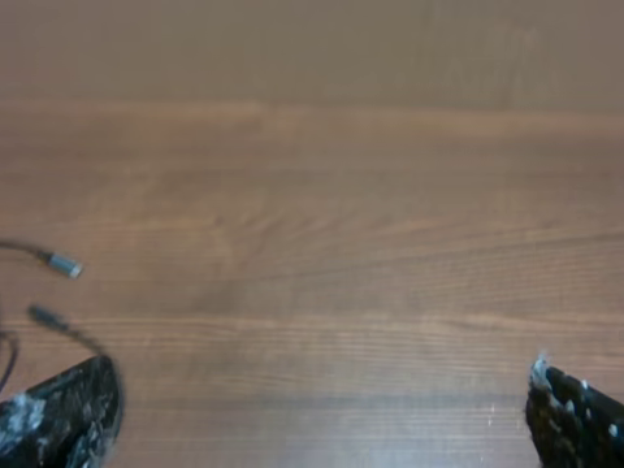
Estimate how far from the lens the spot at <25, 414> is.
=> 7.0 centimetres.
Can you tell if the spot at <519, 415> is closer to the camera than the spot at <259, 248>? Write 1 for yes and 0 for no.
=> 1
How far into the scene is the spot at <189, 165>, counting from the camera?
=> 51.3 centimetres.
